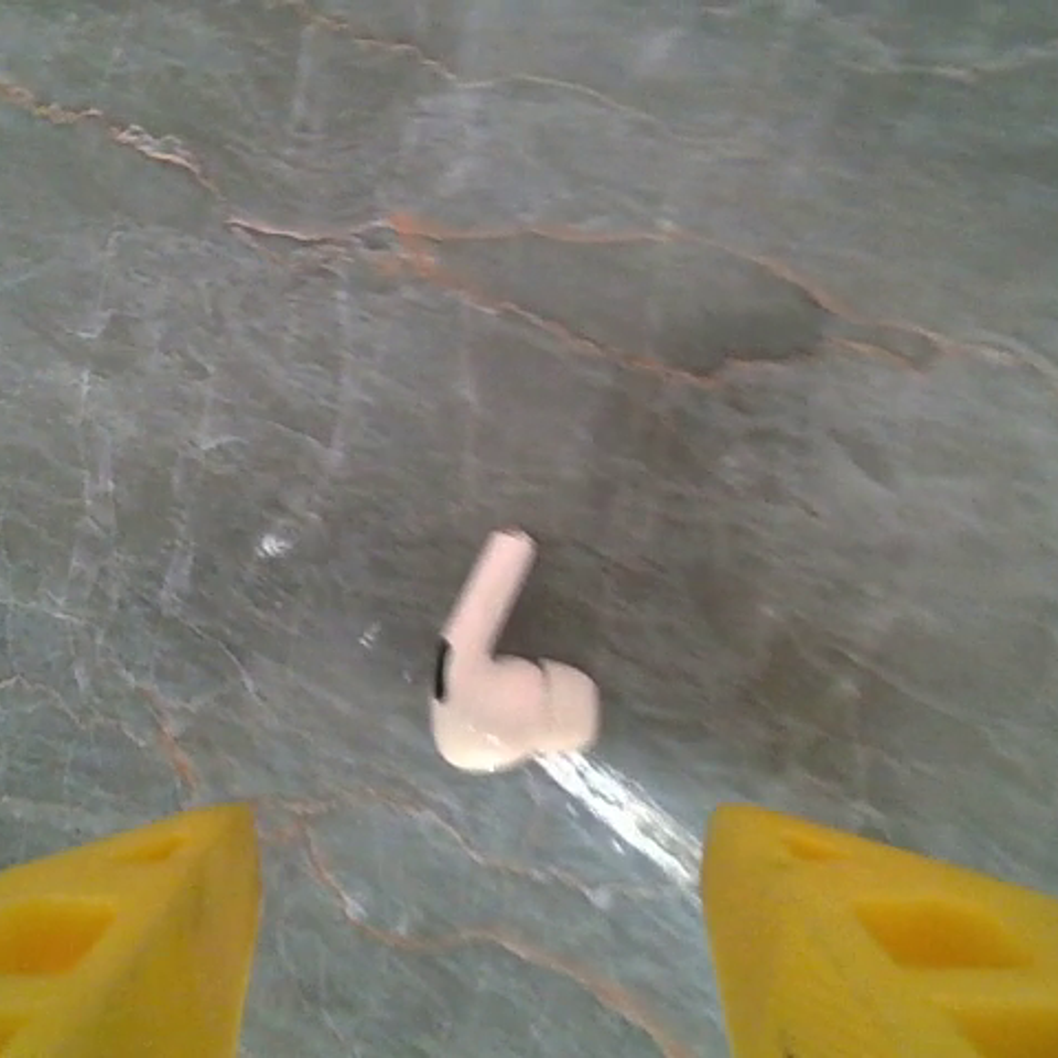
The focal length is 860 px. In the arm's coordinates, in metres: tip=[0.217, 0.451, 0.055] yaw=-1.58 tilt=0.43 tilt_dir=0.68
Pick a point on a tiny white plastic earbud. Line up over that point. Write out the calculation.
Tiny white plastic earbud: pixel (501, 710)
Spot straight below the gripper: (530, 762)
Error right in the picture ≈ -0.004 m
Error up in the picture ≈ 0.007 m
Picture right, in the arm's axes = (cos(yaw), sin(yaw)) = (cos(-1.58), sin(-1.58)) = (-0.009, -1.000)
Picture up, in the arm's axes = (-sin(yaw), cos(yaw)) = (1.000, -0.009)
Move = error right * picture right + error up * picture up = -0.004 * (-0.009, -1.000) + 0.007 * (1.000, -0.009) = (0.007, 0.004) m
Target = tip + move = (0.217, 0.451) + (0.007, 0.004) = (0.224, 0.455) m
Length of the move = sqrt(0.007^2 + 0.004^2) = 0.008 m
Lined up to begin with (within 0.02 m)? 0.008 < 0.02, so yes
